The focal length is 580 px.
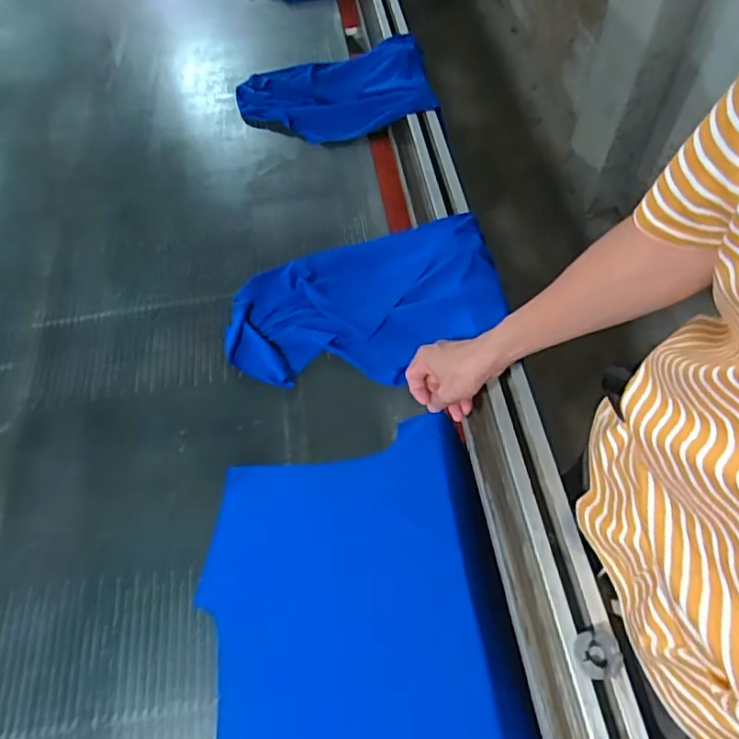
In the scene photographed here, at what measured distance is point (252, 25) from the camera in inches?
45.33

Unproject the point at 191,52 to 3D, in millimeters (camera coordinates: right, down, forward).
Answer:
(-359, -638, 1093)

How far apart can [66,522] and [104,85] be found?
2.750 feet

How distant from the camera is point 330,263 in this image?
822 millimetres

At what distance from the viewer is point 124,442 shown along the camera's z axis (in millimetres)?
741

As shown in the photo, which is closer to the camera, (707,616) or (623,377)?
(707,616)

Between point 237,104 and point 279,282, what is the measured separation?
0.420m

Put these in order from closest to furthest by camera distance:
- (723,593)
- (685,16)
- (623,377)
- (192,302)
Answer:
(723,593), (623,377), (192,302), (685,16)

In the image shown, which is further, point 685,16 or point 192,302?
point 685,16

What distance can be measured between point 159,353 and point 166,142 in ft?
1.399

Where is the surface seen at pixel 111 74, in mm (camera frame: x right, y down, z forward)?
(-509, -582, 1074)

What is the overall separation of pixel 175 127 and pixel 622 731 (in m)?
1.092

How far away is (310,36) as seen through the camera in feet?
3.695

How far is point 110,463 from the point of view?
0.730 m

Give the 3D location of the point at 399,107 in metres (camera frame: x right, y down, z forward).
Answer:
(0.052, -0.457, 0.959)

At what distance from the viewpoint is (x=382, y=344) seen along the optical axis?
2.518 ft

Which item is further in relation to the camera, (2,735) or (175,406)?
(175,406)

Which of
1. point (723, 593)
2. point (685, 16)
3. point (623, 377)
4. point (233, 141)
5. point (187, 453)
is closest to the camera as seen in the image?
point (723, 593)

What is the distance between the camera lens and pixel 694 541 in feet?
1.342

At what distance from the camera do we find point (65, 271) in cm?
85.5

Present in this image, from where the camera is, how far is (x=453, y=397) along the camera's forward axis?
0.663 metres

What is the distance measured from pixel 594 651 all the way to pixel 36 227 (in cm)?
97.7

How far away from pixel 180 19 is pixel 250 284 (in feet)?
2.386
